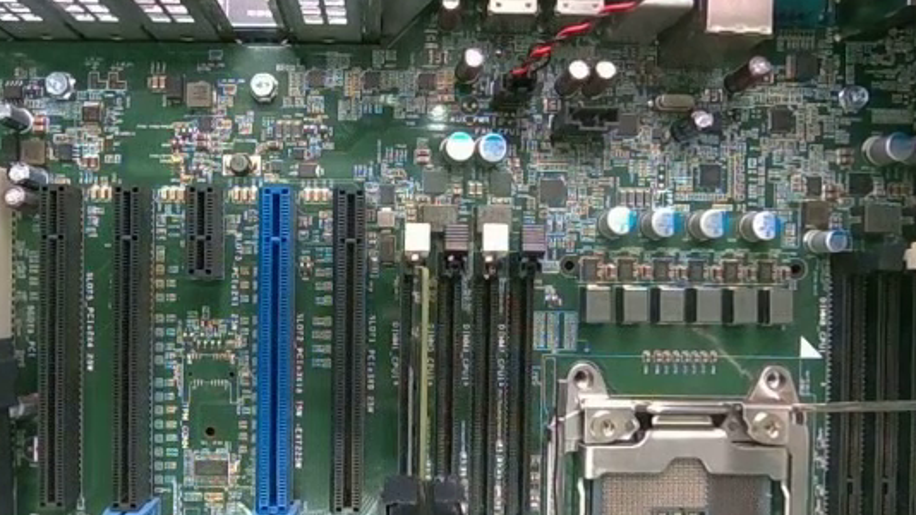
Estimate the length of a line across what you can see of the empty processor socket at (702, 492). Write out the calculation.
True size ≈ 6.8 cm
Endpoints: (581, 489), (811, 495)
Size in the image = √((811 − 581)² + (495 − 489)²) = 230 px
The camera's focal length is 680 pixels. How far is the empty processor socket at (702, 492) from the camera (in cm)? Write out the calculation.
Distance from the camera = focal length × true size / size in the image = 680 × 6.8 / 230 = 20.1 cm
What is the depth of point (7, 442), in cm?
18.3
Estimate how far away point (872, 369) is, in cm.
19.5
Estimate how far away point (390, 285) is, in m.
0.194
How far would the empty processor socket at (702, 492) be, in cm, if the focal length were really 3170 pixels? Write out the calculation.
Distance from the camera = focal length × true size / size in the image = 3170 × 6.8 / 230 = 93.7 cm
